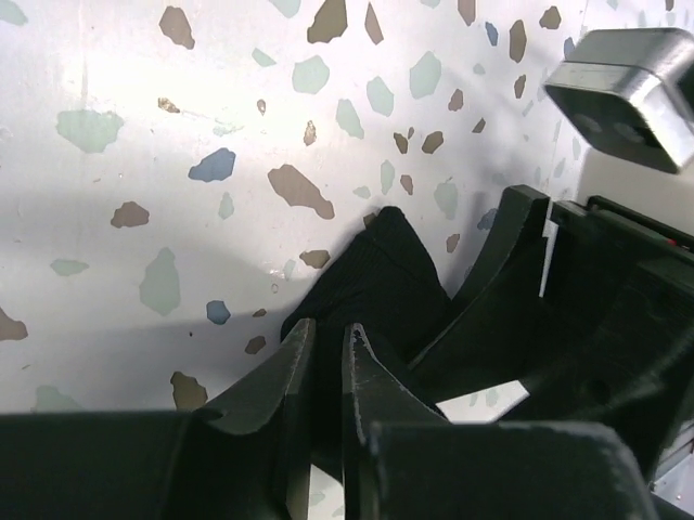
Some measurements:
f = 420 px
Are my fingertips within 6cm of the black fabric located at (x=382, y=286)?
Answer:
yes
